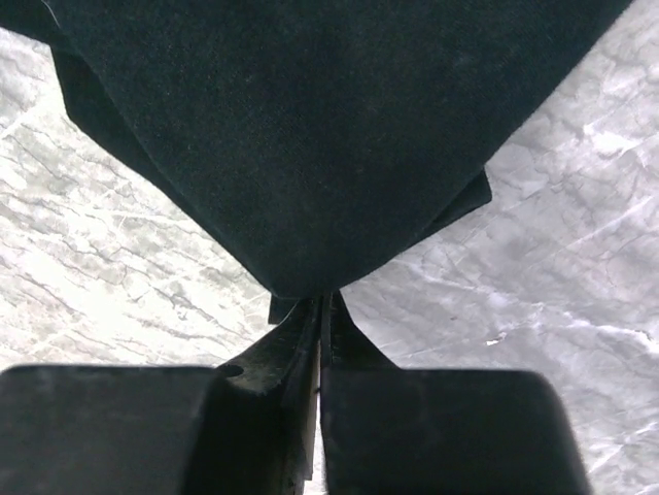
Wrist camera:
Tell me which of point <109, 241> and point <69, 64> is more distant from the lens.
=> Point <109, 241>.
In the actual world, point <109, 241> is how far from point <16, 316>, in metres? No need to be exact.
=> 0.07 metres.
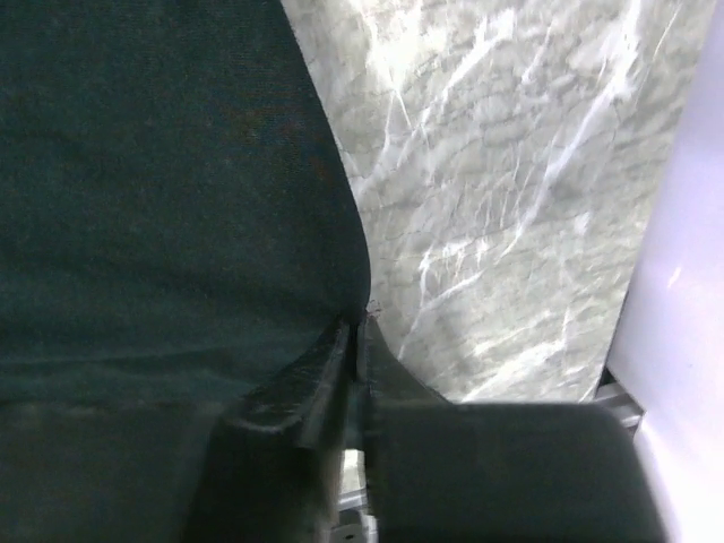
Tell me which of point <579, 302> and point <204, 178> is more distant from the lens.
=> Point <579, 302>.
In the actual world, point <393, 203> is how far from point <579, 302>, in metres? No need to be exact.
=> 0.12 metres.
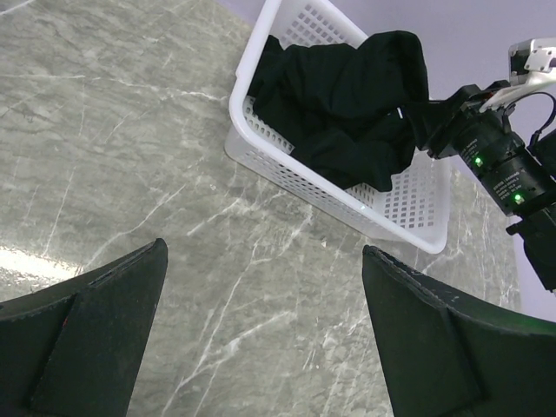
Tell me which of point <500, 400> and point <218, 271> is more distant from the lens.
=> Point <218, 271>.
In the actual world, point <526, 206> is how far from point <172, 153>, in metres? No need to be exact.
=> 0.38 metres.
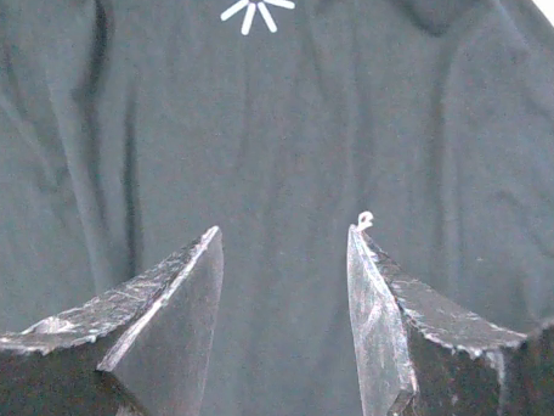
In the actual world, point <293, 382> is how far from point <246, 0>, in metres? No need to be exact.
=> 0.25 metres.
